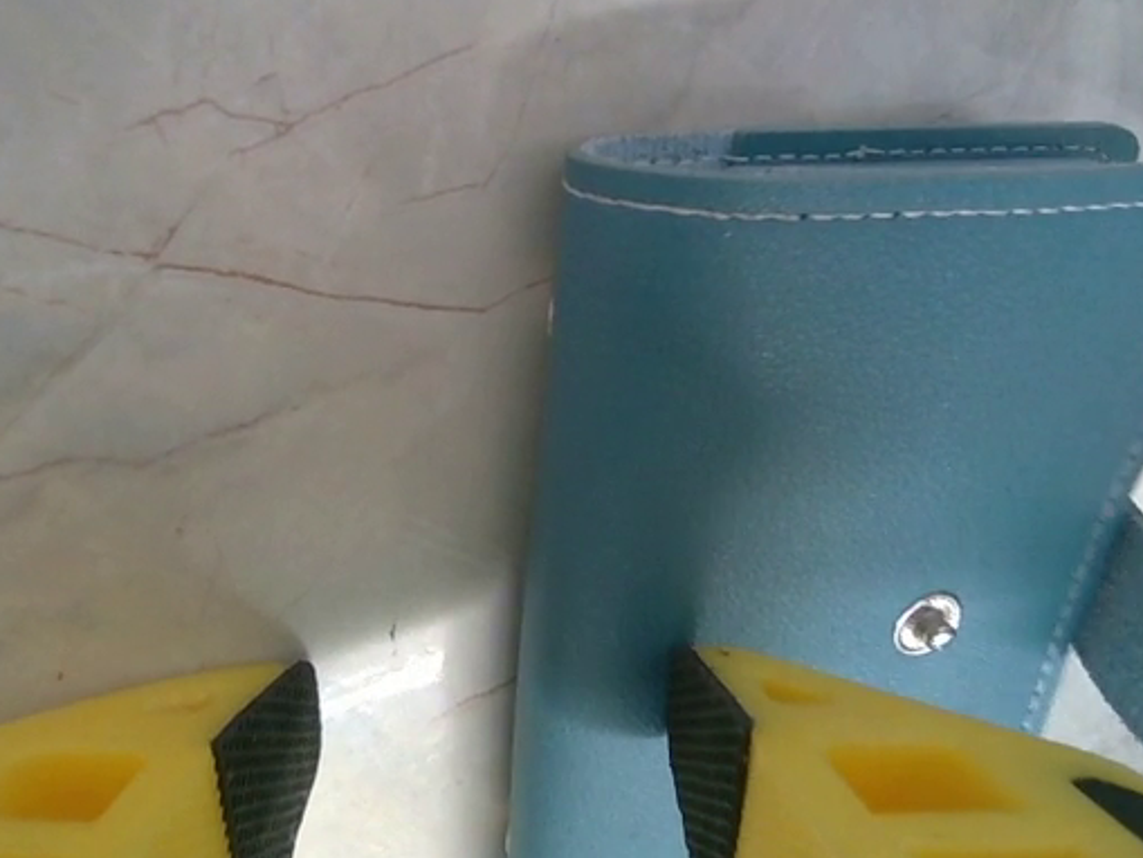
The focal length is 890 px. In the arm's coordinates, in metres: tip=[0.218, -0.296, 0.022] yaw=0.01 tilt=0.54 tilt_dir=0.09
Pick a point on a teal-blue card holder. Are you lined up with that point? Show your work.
Teal-blue card holder: at (849, 468)
Where the gripper would land: (447, 647)
Error right in the picture ≈ 0.034 m
Error up in the picture ≈ 0.024 m
Picture right, in the arm's axes = (cos(yaw), sin(yaw)) = (cos(0.01), sin(0.01)) = (1.000, 0.010)
Picture up, in the arm's axes = (-sin(yaw), cos(yaw)) = (-0.010, 1.000)
Move = error right * picture right + error up * picture up = 0.034 * (1.000, 0.010) + 0.024 * (-0.010, 1.000) = (0.034, 0.024) m
Target = tip + move = (0.218, -0.296) + (0.034, 0.024) = (0.252, -0.272) m
Distance to move = sqrt(0.034^2 + 0.024^2) = 0.042 m
Lined up (within 0.02 m)? 0.042 >= 0.02, so no
